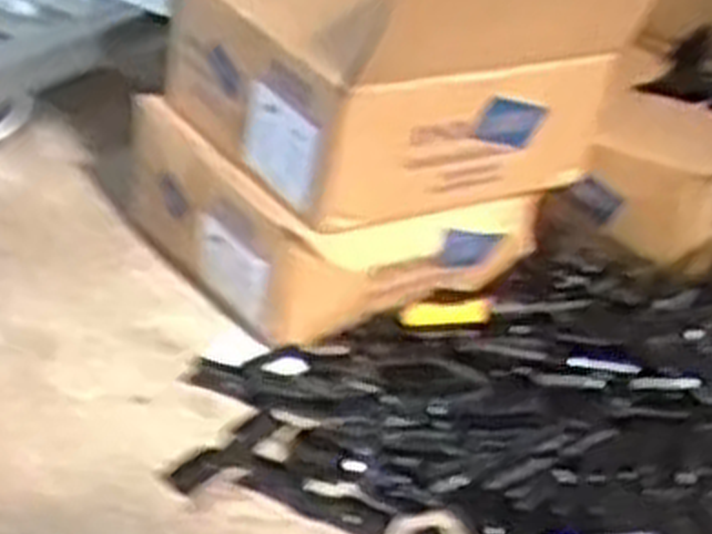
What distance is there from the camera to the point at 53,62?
147.5 centimetres

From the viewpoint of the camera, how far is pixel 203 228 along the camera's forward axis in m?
1.249

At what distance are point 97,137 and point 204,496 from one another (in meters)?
0.576

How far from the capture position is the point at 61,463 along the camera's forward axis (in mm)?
1080

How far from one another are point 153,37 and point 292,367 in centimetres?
53.5

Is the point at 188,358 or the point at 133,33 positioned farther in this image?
the point at 133,33

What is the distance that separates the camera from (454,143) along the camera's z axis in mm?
1185

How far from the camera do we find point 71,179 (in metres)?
1.446

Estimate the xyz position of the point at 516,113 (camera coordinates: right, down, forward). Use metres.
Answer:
(0.137, -0.131, 1.208)

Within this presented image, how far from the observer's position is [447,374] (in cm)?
115.8

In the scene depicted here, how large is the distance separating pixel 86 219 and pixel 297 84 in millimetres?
346

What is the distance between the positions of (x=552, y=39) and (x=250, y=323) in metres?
0.369

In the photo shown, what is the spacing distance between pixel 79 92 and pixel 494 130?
1.785 feet

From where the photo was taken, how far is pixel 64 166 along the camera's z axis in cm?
146.6

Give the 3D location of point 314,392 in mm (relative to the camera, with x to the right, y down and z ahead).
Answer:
(-35, 104, 1151)

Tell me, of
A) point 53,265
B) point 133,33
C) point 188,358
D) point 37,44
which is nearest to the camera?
point 188,358

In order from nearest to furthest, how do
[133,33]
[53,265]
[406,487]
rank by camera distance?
[406,487], [53,265], [133,33]

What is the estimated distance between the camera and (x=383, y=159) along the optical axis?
3.861 feet

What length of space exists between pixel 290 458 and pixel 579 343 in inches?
10.41

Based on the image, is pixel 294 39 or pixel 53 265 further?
pixel 53 265

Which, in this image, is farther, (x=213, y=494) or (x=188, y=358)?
(x=188, y=358)

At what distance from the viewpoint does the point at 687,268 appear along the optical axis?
4.464ft

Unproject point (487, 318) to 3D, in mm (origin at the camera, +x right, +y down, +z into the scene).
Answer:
(112, 44, 1189)
